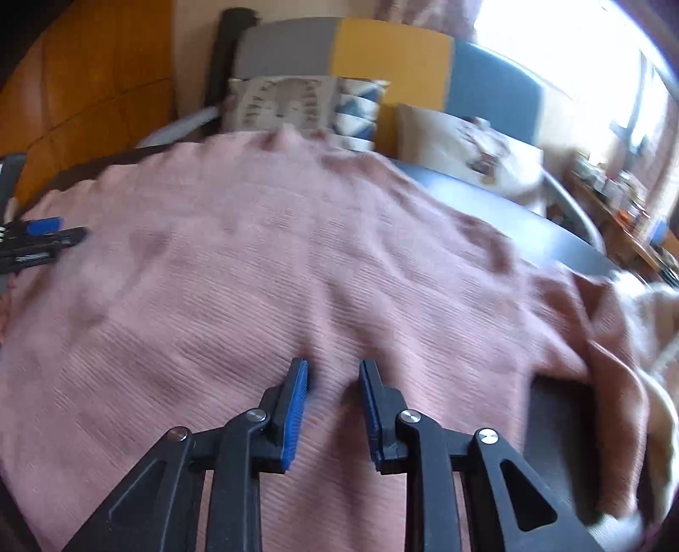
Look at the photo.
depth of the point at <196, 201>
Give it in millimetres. That's 204 mm.
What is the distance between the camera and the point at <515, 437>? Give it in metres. 0.105 m or so.
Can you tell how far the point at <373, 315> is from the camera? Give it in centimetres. Looks like 13.8 cm.
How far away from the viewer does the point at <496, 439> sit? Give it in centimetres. Somewhere near 6.1 cm.
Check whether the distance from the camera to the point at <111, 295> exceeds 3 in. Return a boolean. True
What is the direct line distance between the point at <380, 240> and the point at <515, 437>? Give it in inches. Looks like 6.4 in.
